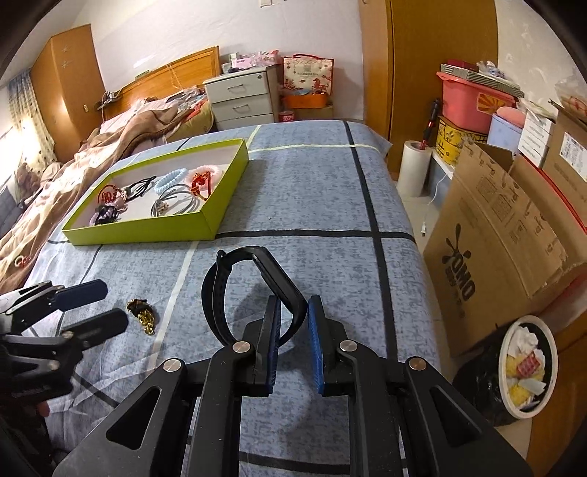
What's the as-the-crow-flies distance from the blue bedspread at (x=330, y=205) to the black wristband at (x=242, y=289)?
approximately 107 millimeters

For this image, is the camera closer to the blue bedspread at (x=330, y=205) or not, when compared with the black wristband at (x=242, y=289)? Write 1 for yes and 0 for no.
0

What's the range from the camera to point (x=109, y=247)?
approximately 203 millimeters

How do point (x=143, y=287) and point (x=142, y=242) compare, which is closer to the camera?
point (x=143, y=287)

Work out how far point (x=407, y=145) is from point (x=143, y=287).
approximately 1044 millimeters

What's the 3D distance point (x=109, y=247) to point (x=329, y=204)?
approximately 253 millimeters

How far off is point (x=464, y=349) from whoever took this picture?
approximately 427 millimeters

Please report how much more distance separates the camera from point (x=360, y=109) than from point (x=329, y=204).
approximately 1264 millimeters

